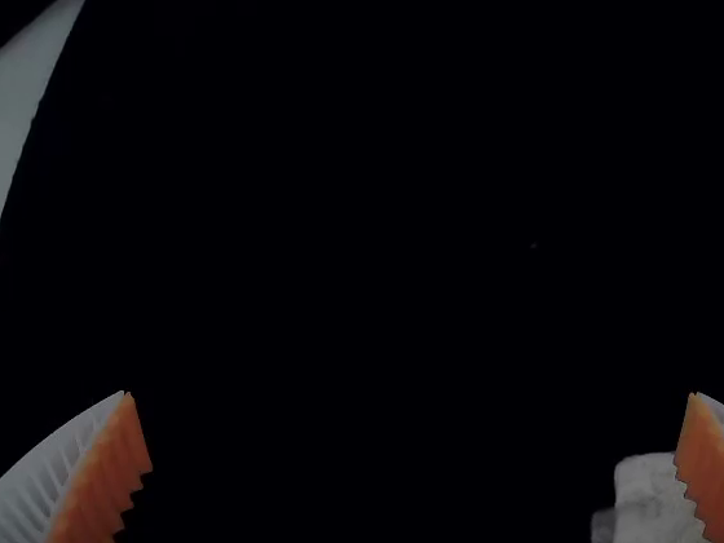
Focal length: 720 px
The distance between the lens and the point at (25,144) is 47.7 centimetres.
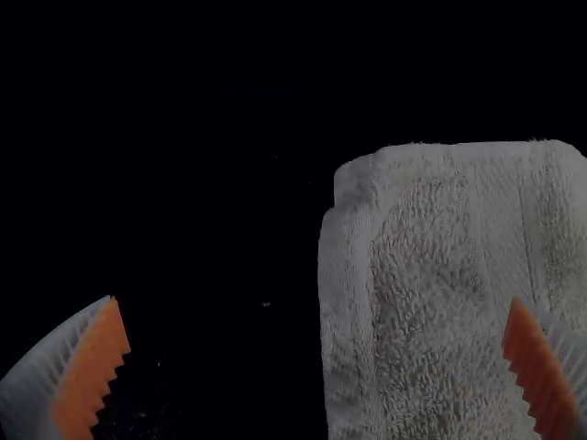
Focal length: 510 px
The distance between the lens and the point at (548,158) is 16.9 centimetres.
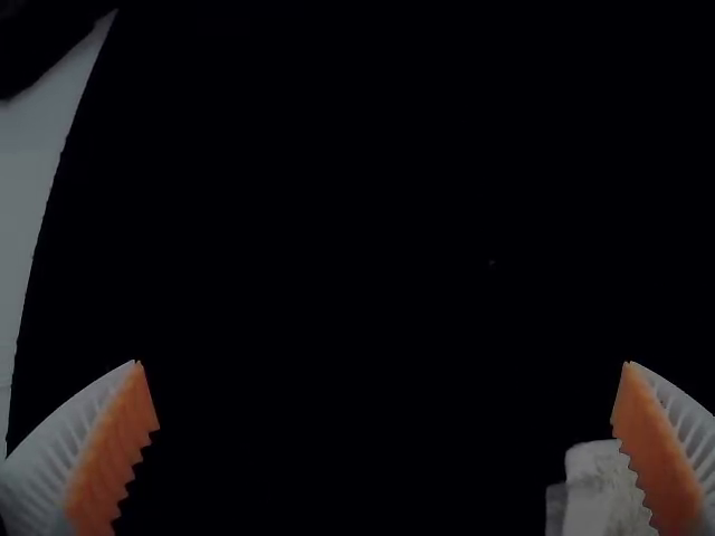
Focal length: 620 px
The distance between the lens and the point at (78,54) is 63.4 centimetres.
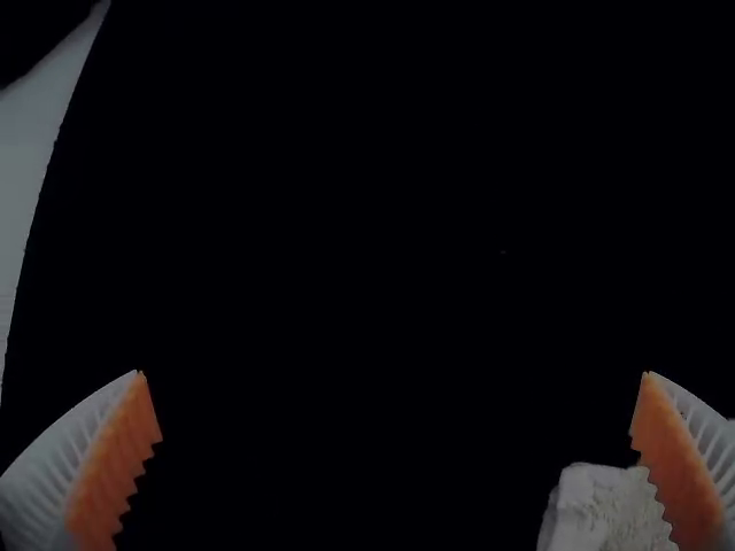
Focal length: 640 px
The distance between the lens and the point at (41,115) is 53.2 centimetres.
